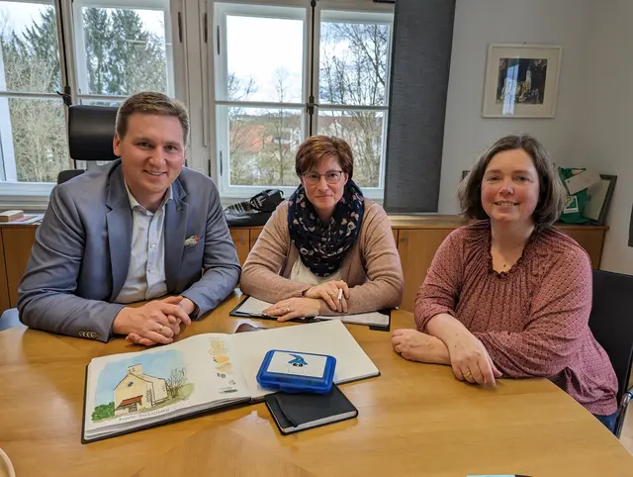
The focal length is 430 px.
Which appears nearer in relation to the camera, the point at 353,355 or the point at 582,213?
the point at 353,355

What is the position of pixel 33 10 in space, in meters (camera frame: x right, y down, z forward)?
(-1.77, -1.43, 2.71)

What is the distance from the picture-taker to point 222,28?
2.83 meters

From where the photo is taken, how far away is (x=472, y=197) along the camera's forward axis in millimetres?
1377

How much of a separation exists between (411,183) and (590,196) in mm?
1156

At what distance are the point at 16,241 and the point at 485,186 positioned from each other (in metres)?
2.48

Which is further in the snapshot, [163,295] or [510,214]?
[163,295]

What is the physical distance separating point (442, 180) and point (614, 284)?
181 centimetres

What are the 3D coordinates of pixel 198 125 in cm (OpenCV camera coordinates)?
(-79, -76, 291)

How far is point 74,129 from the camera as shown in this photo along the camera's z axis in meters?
1.80

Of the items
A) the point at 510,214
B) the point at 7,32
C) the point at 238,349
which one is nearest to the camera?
the point at 238,349

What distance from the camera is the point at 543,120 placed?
304cm

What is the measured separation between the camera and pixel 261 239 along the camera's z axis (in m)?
1.64

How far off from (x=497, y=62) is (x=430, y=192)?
97 cm

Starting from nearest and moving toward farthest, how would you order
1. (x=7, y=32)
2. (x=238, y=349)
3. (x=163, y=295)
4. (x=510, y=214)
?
(x=238, y=349) < (x=510, y=214) < (x=163, y=295) < (x=7, y=32)

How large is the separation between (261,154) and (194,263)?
1.70 m

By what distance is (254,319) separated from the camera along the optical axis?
1.25m

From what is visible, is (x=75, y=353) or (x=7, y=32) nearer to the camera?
(x=75, y=353)

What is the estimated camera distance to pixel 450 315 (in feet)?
3.87

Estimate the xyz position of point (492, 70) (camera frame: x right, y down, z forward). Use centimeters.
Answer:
(119, -113, 293)

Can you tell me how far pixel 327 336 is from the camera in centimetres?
111

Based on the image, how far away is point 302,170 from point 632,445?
1.86 meters

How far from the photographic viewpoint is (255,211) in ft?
8.81
